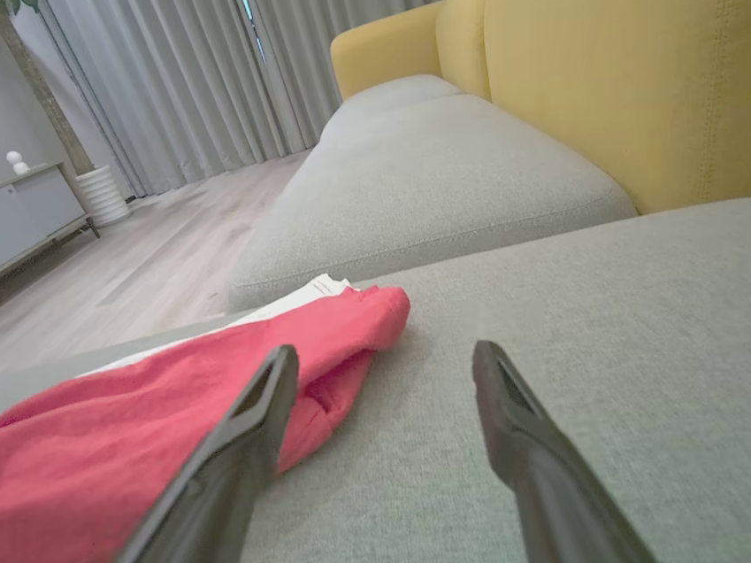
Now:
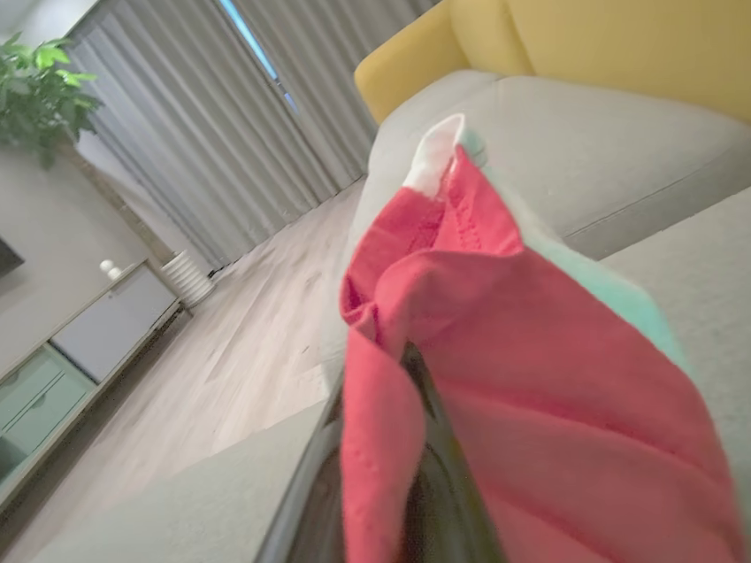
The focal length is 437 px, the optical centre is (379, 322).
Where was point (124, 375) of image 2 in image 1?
[6, 279]
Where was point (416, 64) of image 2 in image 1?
[392, 54]
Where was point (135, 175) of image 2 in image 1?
[71, 70]
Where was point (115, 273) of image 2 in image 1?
[21, 167]
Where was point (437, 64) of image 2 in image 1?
[412, 61]
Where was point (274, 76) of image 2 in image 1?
[250, 17]
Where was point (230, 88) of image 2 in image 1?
[200, 13]
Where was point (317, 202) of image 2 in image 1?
[262, 158]
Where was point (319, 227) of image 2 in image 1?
[259, 182]
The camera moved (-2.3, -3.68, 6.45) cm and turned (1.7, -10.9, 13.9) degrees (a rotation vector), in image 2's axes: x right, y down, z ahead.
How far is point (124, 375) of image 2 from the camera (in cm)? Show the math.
Same point in image 1: (6, 279)
Lens distortion: too large to triangulate
Depth by eye ≈ 278.1 cm
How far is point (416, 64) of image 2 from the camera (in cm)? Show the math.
Same point in image 1: (392, 54)
Lens distortion: small
Corrected for the turn = (392, 54) rotated by (-1.7, 10.9, -13.9) degrees = (411, 64)
Shift in x = 411 - 416 = -5 px, too small to triangulate
Depth by eye ≈ 232.1 cm
